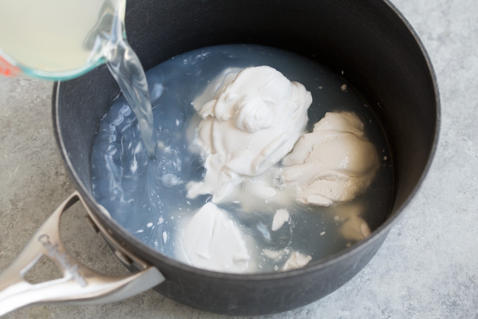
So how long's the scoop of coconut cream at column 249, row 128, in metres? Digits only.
0.083
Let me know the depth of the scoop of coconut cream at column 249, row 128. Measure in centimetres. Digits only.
38.5
